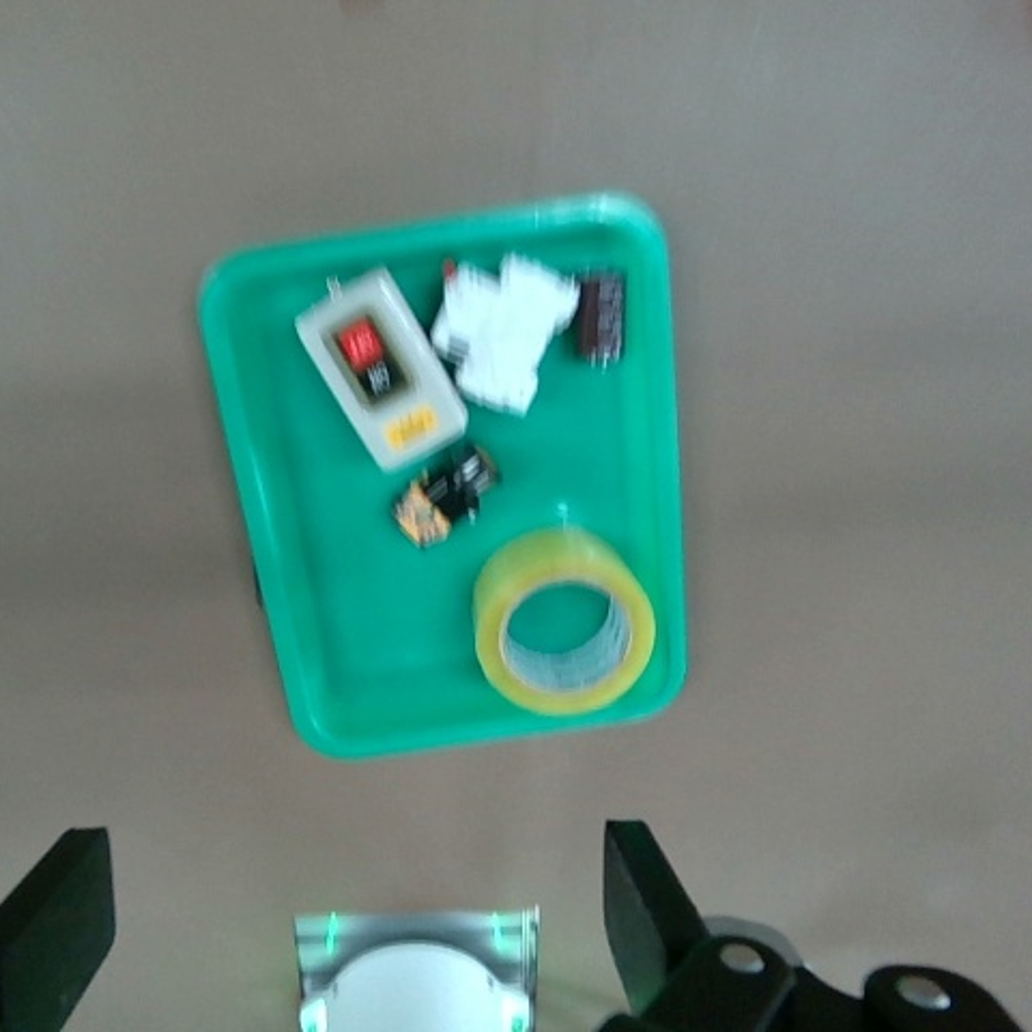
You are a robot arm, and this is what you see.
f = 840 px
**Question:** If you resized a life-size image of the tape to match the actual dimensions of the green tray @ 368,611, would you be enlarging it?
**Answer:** yes

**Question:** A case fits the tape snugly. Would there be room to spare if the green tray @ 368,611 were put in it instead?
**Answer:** no

